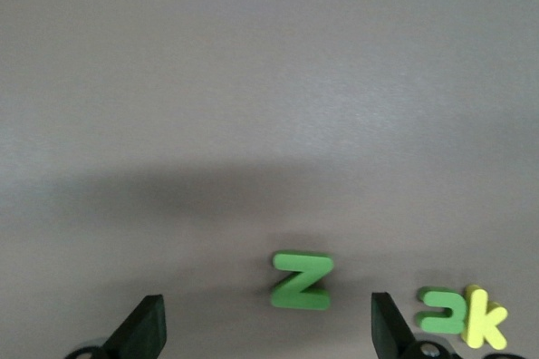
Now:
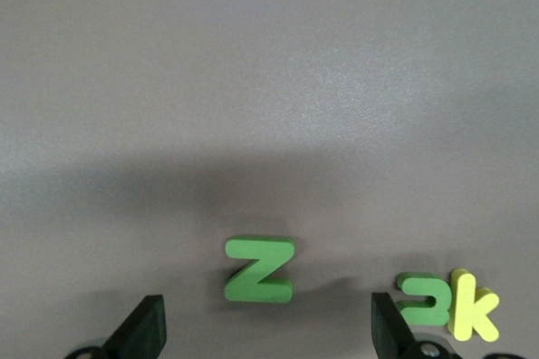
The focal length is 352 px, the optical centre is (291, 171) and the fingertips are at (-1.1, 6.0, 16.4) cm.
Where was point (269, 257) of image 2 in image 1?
[311, 270]
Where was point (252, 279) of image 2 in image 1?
[295, 289]
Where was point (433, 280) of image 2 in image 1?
[450, 294]
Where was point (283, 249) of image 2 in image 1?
[323, 263]
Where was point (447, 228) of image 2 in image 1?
[462, 248]
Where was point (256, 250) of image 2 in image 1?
[299, 263]
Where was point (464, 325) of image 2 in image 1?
[476, 334]
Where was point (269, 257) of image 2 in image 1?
[311, 269]
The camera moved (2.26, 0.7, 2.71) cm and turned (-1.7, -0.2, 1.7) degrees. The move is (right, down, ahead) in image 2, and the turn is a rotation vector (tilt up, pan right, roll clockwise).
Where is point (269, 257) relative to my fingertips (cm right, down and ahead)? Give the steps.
Same point in image 1: (311, 270)
Lens distortion: small
Corrected for the turn = (311, 270) rotated by (1.7, 0.2, -1.7) degrees = (315, 258)
Parallax in x = 315 - 269 = 46 px
Pixels from centre = 315 - 291 = 24 px
Depth = (focal length * move right - pixels from centre * move ahead) / parallax = (352 * 2.26 - 24 * 2.71) / 46 = (795.52 - 65.04) / 46 = 730.48 / 46 = 15.9 cm
Right of the camera = (x - centre x) * depth / focal length = (269 - 291) * 15.9 / 352 = -1.0 cm
Down from the camera = (y - centre y) * depth / focal length = (257 - 171) * 15.9 / 352 = 3.9 cm
Offset = (right, down, depth) - fingertips = (-1.0, 3.9, 15.9) - (-1.1, 6.0, 16.4) = (0.1, -2.1, -0.5) cm
Between the fingers? no
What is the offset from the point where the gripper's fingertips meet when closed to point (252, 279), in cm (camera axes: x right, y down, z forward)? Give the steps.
Same point in image 1: (295, 289)
Lens distortion: small
Corrected for the turn = (295, 289) rotated by (1.7, 0.2, -1.7) degrees = (299, 277)
Parallax in x = 299 - 252 = 47 px
Pixels from centre = 299 - 291 = 8 px
Depth = (focal length * move right - pixels from centre * move ahead) / parallax = (352 * 2.26 - 8 * 2.71) / 47 = (795.52 - 21.68) / 47 = 773.84 / 47 = 16.5 cm
Right of the camera = (x - centre x) * depth / focal length = (252 - 291) * 16.5 / 352 = -1.8 cm
Down from the camera = (y - centre y) * depth / focal length = (279 - 171) * 16.5 / 352 = 5.1 cm
Offset = (right, down, depth) - fingertips = (-1.8, 5.1, 16.5) - (-1.1, 6.0, 16.4) = (-0.7, -0.9, 0.1) cm
Between the fingers? yes
